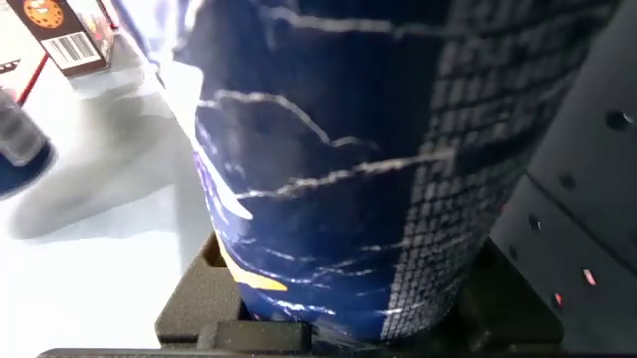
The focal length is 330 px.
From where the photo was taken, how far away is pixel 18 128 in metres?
0.202

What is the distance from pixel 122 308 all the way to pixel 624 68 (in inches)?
8.82

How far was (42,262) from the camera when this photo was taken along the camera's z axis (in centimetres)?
19.4

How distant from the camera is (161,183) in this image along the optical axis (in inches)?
8.83

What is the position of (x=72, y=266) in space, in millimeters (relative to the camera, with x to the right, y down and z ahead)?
(-144, 52, 190)

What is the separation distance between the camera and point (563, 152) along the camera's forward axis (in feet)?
0.348

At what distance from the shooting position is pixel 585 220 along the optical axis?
10.6 centimetres

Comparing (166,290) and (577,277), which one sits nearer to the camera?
(577,277)

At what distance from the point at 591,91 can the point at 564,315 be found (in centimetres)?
8.9

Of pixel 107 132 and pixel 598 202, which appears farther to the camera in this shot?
pixel 107 132

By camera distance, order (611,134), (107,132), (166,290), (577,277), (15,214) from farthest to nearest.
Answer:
(107,132) > (15,214) > (166,290) > (577,277) > (611,134)

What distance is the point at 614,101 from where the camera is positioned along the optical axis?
0.286 feet

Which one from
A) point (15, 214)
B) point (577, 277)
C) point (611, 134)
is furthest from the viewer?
point (15, 214)

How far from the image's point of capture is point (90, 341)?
16.3 centimetres

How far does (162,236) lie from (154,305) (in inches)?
1.68

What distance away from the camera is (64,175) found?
0.238 m

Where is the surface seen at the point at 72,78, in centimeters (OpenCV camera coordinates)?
(-24.7, -10.2, 32.6)

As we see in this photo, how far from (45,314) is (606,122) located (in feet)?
0.848

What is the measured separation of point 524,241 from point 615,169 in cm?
5.2

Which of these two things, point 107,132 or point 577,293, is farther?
point 107,132

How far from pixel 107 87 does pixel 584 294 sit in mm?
378

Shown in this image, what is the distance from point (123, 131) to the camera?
26.4 cm

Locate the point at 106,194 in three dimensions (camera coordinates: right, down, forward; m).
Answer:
(-0.145, 0.011, 0.223)
